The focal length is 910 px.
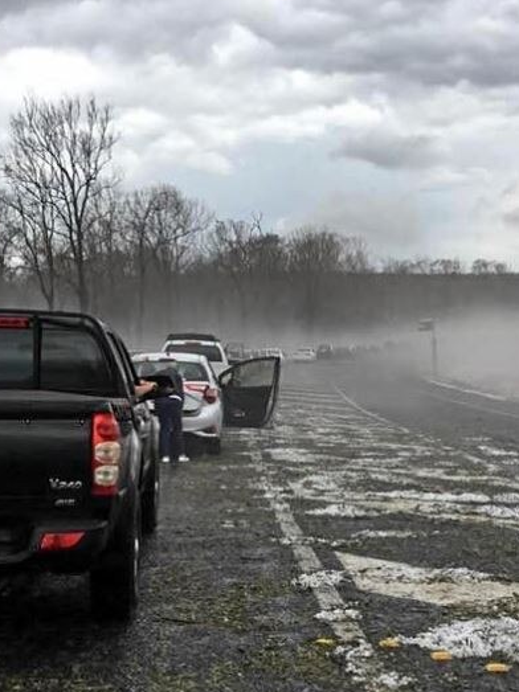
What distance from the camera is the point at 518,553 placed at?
722 cm

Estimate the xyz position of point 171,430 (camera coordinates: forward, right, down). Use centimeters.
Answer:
(1279, -124, 119)

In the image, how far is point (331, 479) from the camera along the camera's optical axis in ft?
37.6

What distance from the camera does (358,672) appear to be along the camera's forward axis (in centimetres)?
451

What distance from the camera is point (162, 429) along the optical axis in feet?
41.6

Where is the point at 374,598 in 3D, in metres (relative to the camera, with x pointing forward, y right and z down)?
(5.85, 0.72, 1.60)

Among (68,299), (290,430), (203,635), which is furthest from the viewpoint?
(68,299)

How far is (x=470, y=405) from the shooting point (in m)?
28.9

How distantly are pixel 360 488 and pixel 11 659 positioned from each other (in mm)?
6442

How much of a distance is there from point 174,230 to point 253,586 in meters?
66.2

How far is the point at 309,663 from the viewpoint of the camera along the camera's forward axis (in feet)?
15.2

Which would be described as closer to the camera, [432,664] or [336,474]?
[432,664]

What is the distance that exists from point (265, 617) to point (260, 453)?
9022 millimetres

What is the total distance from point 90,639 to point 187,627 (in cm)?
56

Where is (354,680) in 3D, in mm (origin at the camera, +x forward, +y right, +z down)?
(4405, 447, 1591)

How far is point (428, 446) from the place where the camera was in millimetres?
15789

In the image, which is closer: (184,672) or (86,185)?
(184,672)

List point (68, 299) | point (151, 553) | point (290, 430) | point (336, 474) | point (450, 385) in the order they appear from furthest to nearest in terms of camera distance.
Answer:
point (68, 299) → point (450, 385) → point (290, 430) → point (336, 474) → point (151, 553)

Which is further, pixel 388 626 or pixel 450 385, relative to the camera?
pixel 450 385

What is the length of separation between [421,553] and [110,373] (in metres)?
2.85

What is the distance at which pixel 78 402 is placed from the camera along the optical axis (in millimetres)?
4599

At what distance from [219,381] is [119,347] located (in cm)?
842

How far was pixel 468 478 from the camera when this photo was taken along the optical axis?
11724 millimetres
